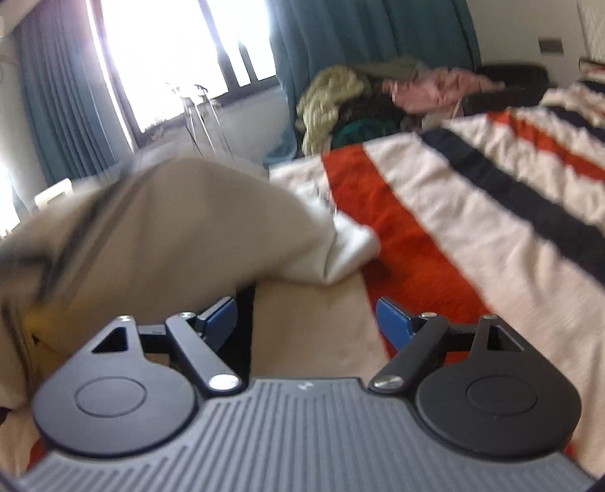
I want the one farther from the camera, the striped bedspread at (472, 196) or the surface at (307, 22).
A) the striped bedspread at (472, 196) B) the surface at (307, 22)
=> B) the surface at (307, 22)
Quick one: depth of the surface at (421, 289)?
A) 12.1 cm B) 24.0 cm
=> B) 24.0 cm
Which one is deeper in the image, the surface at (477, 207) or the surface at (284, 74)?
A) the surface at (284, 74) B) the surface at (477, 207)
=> A) the surface at (284, 74)
